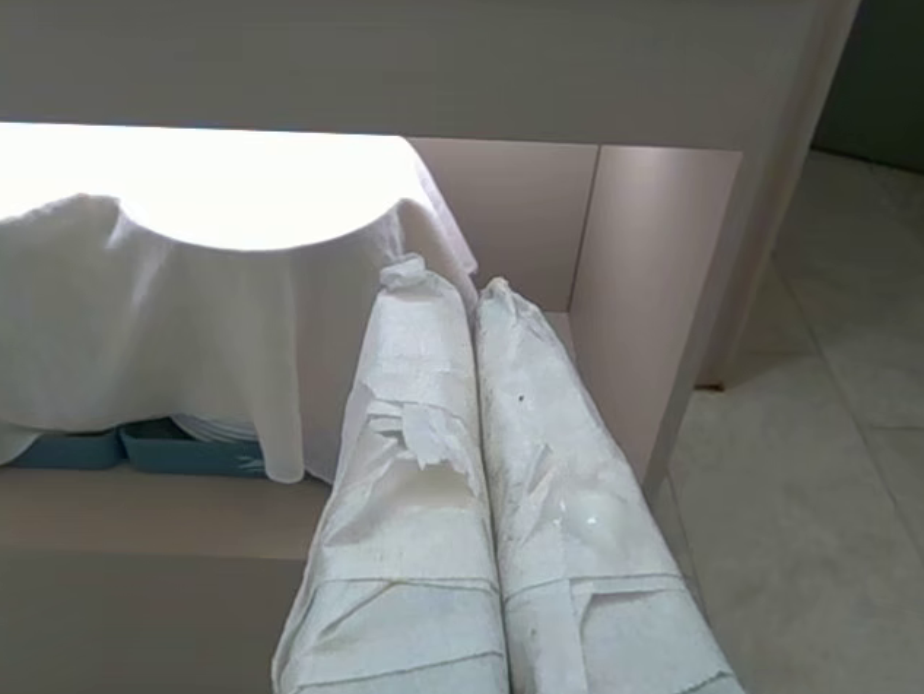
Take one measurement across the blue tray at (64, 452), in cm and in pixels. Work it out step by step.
Actual span ≈ 9.5 cm
Opposite edges: (19, 456), (123, 448)
Apparent span = √((123 - 19)² + (456 - 448)²) = 104 px
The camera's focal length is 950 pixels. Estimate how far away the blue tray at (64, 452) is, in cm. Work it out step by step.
Distance = focal length × actual span / apparent span = 950 × 9.5 / 104 = 86.8 cm
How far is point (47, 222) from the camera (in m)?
0.74
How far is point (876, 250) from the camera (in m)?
1.83
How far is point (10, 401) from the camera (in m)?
0.81
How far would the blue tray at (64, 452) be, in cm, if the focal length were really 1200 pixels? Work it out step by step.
Distance = focal length × actual span / apparent span = 1200 × 9.5 / 104 = 109.6 cm
